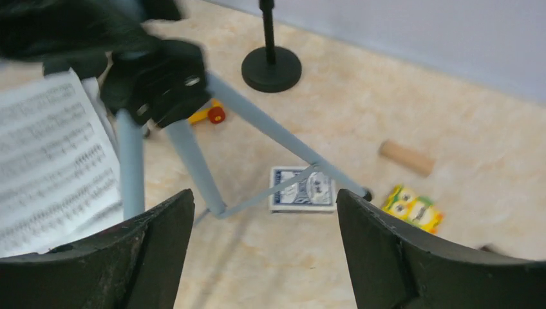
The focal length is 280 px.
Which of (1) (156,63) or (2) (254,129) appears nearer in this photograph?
(1) (156,63)

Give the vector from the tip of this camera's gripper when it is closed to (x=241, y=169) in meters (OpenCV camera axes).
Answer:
(-0.044, 0.000, 0.272)

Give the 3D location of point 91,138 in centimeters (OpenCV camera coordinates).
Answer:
(-28.8, -2.9, 43.6)

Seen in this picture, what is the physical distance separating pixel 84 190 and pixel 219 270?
0.756ft

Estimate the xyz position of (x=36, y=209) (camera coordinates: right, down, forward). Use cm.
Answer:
(-33.0, 7.4, 38.3)

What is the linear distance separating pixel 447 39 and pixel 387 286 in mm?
569

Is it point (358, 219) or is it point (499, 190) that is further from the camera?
point (499, 190)

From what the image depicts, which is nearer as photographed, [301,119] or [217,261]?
[217,261]

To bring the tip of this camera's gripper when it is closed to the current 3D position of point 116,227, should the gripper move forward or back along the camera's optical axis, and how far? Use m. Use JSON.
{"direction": "back", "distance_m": 0.056}

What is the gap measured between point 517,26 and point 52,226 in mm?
760

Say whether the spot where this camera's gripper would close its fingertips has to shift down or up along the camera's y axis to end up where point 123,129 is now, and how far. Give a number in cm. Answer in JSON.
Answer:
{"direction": "up", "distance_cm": 3.5}

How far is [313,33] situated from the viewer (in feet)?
1.948

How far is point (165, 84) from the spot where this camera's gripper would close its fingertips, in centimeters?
8.2

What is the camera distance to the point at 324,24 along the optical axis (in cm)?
59.5

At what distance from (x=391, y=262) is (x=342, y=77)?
484mm

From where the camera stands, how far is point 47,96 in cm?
47.7

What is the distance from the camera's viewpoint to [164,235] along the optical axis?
10.5cm

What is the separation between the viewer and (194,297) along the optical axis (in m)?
0.331

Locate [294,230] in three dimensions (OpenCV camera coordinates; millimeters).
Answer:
(28, 99, 372)

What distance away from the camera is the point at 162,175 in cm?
41.8

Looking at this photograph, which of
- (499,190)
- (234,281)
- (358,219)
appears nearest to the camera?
(358,219)

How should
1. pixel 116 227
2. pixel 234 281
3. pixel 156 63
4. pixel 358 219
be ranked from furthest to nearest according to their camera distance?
pixel 234 281 → pixel 156 63 → pixel 358 219 → pixel 116 227

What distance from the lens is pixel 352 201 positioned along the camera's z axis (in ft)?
0.410

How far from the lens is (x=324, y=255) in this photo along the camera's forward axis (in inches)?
13.97

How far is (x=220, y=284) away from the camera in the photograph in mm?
338

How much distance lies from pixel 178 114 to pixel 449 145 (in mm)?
439

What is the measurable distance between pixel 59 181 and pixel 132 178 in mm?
326
